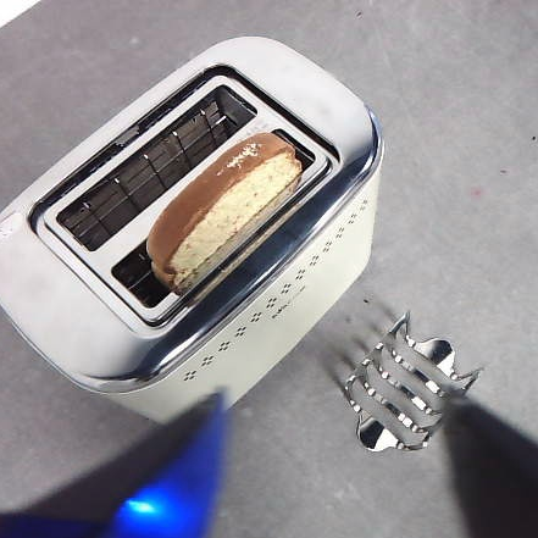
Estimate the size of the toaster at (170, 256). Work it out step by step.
Physical size: about 25.1 cm
Opposite edges: (54, 366), (348, 90)
Apparent size = sqrt((348 - 54)^2 + (366 - 90)^2) = 403 px
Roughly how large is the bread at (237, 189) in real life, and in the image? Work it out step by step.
Physical size: about 10.1 cm
Opposite edges: (153, 269), (287, 143)
Apparent size = sqrt((287 - 153)^2 + (269 - 143)^2) = 184 px
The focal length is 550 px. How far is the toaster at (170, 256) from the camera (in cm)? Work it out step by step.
Distance from the camera = focal length * physical size / apparent size = 550 * 25.1 / 403 = 34.3 cm
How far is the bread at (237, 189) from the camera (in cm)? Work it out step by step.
Distance from the camera = focal length * physical size / apparent size = 550 * 10.1 / 184 = 30.2 cm
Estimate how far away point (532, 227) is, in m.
0.530
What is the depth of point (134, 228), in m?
0.338
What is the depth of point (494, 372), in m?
0.481
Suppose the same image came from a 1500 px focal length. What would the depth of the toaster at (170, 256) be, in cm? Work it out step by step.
Distance from the camera = focal length * physical size / apparent size = 1500 * 25.1 / 403 = 93.4 cm
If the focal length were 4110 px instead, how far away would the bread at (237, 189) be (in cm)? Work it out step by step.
Distance from the camera = focal length * physical size / apparent size = 4110 * 10.1 / 184 = 225.6 cm
